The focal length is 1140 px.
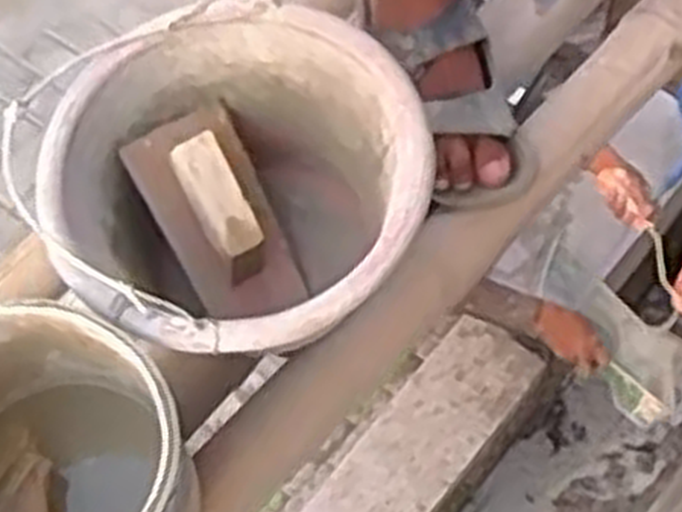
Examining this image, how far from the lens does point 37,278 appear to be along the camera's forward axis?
35.42 inches

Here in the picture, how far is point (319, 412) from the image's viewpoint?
84.6 centimetres

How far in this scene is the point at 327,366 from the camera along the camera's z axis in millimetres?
862

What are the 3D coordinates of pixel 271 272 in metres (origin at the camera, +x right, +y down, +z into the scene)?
(-0.052, 0.013, 0.834)

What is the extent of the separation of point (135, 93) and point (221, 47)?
0.067 metres

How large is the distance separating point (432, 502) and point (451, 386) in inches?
8.59

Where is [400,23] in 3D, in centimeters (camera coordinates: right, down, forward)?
(4.4, -17.6, 89.5)

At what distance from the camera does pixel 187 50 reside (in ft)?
2.629

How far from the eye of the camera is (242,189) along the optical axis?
807mm

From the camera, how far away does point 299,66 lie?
0.800m

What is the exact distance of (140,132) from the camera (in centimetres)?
80.8

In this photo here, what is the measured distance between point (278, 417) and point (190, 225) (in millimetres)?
157

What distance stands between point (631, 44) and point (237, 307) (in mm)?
398

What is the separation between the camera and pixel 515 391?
214.3cm

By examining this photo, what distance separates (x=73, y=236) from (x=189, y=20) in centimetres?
16.4

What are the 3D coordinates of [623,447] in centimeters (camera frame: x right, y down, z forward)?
(61.4, 41.9, 249.6)

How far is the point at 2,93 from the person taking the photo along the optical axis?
260.5 centimetres

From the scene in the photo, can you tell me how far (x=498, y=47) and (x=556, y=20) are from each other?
0.068 metres
